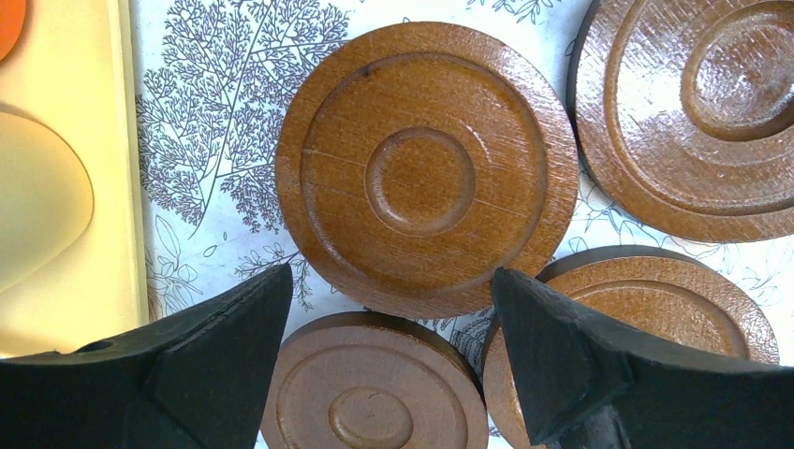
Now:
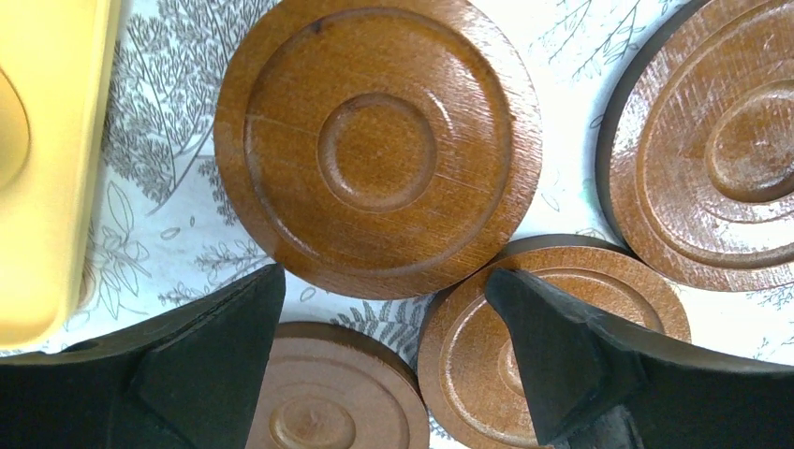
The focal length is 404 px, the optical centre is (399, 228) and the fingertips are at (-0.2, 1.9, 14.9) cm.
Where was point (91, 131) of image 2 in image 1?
[129, 175]
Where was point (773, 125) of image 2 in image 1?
[755, 54]
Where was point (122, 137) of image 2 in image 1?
[157, 174]
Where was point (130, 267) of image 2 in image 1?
[185, 288]
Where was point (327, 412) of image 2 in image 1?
[384, 405]
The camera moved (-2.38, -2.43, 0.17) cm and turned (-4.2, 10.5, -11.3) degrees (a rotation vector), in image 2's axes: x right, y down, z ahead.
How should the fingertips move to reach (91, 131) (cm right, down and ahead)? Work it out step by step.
Same point in image 1: (129, 175)
Lens distortion: small
Corrected for the turn = (129, 175) rotated by (4.2, -10.5, 11.3) degrees = (22, 64)
Disparity in x = 22 − 91 = -69 px
Pixels from centre = 22 − 399 = -377 px
Depth = (focal length × move right − pixels from centre × move ahead) / disparity = (404 × (-2.38) − (-377) × 0.17) / (-69) = (-961.52 − (-64.09)) / (-69) = -897.43 / (-69) = 13.0 cm
Right of the camera ≈ -10.1 cm
Down from the camera ≈ -3.2 cm
From the fingertips = (right, down, depth) − fingertips = (-10.1, -3.2, 13.0) − (-0.2, 1.9, 14.9) = (-9.9, -5.1, -1.9) cm
Between the fingers? no
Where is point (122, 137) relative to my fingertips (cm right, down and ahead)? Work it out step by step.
Same point in image 1: (157, 174)
Lens distortion: small
Corrected for the turn = (157, 174) rotated by (4.2, -10.5, 11.3) degrees = (59, 71)
Disparity in y = 71 − 137 = -66 px
Pixels from centre = 71 − 228 = -157 px
Depth = (focal length × move down − pixels from centre × move ahead) / disparity = (404 × (-2.43) − (-157) × 0.17) / (-66) = (-981.72 − (-26.69)) / (-66) = -955.03 / (-66) = 14.5 cm
Right of the camera ≈ -10.1 cm
Down from the camera ≈ -3.3 cm
From the fingertips = (right, down, depth) − fingertips = (-10.1, -3.3, 14.5) − (-0.2, 1.9, 14.9) = (-9.9, -5.2, -0.4) cm
Between the fingers? no
